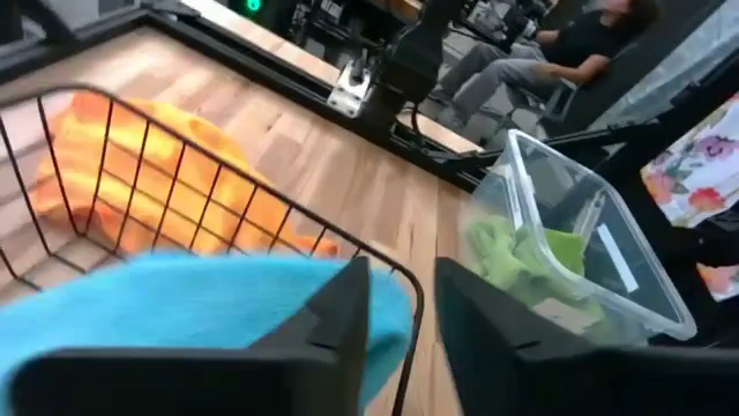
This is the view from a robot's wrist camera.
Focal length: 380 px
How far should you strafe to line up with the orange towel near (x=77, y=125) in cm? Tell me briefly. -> About 29.5 centimetres to the left, I think.
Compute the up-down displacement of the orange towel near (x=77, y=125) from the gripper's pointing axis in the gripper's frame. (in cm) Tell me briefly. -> Just 1.1 centimetres up.
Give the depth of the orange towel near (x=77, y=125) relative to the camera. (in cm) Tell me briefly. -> 35.7 centimetres.
